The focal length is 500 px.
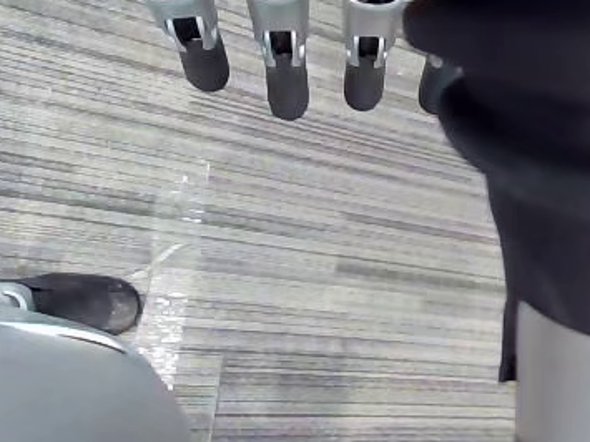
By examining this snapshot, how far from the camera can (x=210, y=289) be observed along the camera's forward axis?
0.594 metres

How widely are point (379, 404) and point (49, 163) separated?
1.547 feet

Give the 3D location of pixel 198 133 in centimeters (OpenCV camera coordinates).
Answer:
(-11.3, -10.3, 59.7)

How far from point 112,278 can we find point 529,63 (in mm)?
567

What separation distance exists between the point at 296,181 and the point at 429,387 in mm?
314

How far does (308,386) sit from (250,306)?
0.386ft

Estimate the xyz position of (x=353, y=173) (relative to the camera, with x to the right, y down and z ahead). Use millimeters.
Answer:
(76, -61, 642)

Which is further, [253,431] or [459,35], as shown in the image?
[253,431]

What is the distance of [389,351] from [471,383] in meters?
0.127

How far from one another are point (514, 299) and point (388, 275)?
0.567 metres

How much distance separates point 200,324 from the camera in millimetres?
590

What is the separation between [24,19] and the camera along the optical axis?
1.827 feet

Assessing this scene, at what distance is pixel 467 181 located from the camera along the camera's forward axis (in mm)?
683

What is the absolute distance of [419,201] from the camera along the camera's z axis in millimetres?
661

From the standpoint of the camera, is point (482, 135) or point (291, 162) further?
point (291, 162)

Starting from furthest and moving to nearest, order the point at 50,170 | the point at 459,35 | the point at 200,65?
the point at 50,170, the point at 200,65, the point at 459,35

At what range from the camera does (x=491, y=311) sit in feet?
2.232

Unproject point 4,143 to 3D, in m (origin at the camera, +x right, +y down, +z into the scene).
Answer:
(-0.299, -0.082, 0.549)

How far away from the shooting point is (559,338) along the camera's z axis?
0.079m

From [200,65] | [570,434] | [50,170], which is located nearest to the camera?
[570,434]

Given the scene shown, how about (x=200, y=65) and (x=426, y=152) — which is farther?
(x=426, y=152)

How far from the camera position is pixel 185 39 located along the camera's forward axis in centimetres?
15.9

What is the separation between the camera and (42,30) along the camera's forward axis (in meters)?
0.561
